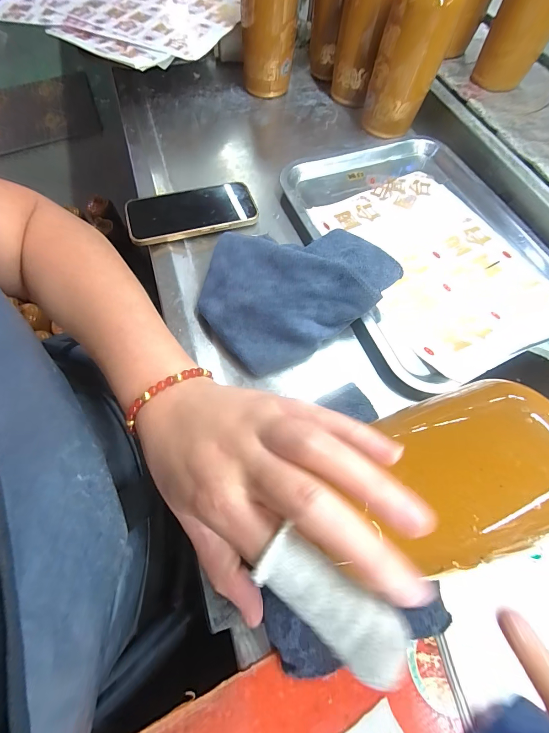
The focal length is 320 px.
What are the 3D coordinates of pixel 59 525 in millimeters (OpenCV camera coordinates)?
(-110, 79, 164)

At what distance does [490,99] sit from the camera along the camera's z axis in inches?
19.48

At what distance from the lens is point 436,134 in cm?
45.8

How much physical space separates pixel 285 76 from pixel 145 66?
0.764 feet

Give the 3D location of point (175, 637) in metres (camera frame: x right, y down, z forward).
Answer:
(-0.090, 0.239, 0.301)

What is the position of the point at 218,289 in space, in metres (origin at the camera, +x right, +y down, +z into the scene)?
(-0.059, -0.082, 0.322)

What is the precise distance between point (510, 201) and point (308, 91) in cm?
38.8

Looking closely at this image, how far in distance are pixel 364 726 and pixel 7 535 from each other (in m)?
0.25

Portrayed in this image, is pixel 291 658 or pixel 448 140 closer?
pixel 291 658

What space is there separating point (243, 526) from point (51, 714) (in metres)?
0.12

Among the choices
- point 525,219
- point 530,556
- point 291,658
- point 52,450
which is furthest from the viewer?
point 525,219

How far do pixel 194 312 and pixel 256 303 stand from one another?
78mm

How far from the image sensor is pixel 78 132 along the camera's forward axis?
60.51 inches

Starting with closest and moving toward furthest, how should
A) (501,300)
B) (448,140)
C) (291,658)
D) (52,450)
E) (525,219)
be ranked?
(52,450)
(291,658)
(501,300)
(525,219)
(448,140)

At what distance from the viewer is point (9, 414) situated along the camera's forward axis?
0.494 ft

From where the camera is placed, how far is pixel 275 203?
1.381 feet

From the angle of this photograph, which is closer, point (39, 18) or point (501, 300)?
point (501, 300)

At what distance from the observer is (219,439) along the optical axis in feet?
0.54

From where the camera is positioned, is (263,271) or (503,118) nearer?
(263,271)

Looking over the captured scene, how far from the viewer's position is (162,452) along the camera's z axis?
17.7cm

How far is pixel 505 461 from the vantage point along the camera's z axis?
0.16m

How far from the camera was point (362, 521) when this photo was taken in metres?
0.13

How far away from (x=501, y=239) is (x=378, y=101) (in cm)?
27.0
